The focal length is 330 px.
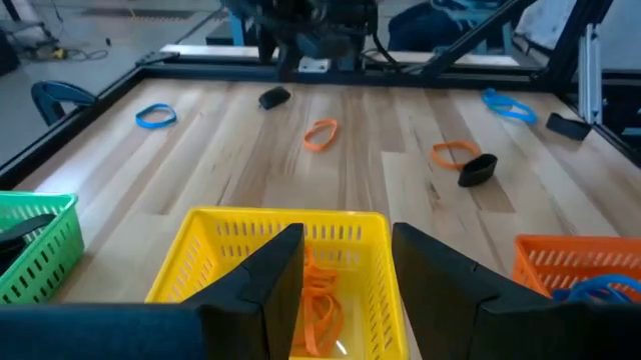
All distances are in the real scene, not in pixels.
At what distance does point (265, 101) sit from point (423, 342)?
0.46 meters

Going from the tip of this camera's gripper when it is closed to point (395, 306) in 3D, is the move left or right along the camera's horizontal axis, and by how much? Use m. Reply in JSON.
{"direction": "right", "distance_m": 0.033}

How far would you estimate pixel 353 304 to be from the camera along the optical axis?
251 millimetres

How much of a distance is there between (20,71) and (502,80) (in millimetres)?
3812

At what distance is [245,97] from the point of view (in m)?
0.53

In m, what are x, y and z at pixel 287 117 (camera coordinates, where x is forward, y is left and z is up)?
(0.480, 0.051, 0.096)

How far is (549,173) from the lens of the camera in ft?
1.26

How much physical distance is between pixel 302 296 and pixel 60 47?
418.0 centimetres

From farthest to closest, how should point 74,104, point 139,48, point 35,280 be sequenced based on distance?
point 139,48, point 74,104, point 35,280

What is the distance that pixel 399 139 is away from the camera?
1.442ft

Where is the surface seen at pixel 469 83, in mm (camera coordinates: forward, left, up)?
(558, -253, 172)

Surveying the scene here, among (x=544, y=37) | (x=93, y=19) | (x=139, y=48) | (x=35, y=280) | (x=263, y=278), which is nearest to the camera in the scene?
(x=263, y=278)

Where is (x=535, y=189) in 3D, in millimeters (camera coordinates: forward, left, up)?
(363, -239, -8)

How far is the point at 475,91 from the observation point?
556 millimetres

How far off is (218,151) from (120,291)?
20.1cm

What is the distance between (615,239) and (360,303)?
0.627 feet

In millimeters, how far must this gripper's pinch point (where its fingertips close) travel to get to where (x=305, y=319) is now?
144

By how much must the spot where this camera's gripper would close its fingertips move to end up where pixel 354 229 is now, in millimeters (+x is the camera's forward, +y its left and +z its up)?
(145, -14, -18)

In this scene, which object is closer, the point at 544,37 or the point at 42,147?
the point at 42,147

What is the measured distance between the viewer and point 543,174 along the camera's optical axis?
0.38 meters

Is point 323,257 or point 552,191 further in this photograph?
point 552,191

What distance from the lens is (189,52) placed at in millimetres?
654

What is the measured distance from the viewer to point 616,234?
1.020ft

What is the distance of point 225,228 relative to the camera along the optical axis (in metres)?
0.26

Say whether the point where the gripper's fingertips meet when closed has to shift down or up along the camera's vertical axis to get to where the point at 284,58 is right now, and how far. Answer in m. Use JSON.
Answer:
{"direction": "up", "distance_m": 0.173}

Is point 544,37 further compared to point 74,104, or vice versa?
point 544,37

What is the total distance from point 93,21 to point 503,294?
5059mm
